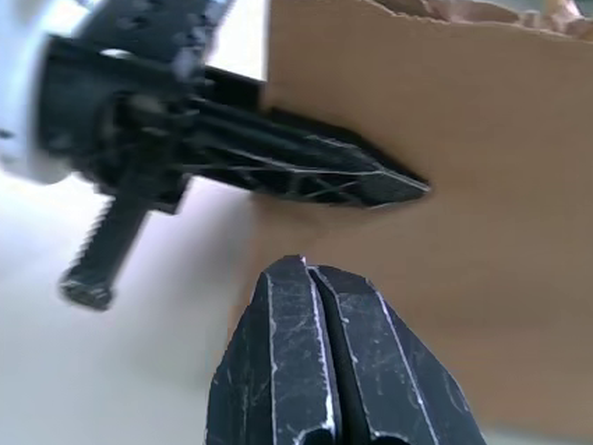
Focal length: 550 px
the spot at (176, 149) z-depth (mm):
156
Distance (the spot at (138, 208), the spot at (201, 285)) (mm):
46
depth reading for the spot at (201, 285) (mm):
192
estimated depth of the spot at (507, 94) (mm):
140
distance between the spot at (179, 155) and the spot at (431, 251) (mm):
81
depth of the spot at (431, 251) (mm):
169
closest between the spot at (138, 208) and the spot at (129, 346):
spot at (138, 208)
